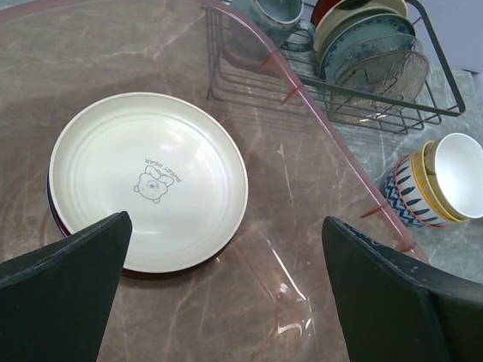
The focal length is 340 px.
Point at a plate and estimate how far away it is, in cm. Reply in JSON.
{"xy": [145, 154], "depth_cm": 36.8}
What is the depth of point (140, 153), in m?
0.367
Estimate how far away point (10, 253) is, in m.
0.310
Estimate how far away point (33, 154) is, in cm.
35.1
